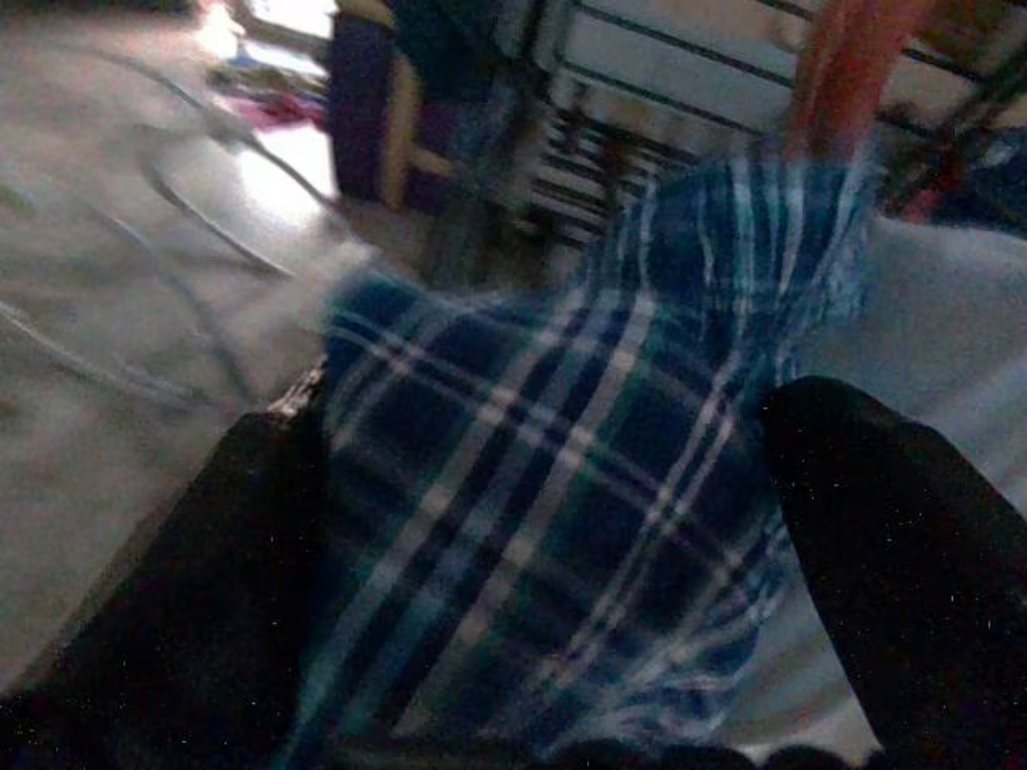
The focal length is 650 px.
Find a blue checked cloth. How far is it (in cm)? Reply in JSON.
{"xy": [554, 573], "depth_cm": 8.7}
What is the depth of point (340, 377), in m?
0.09
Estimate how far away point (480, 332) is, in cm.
9.3
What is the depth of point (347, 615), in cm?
8.2
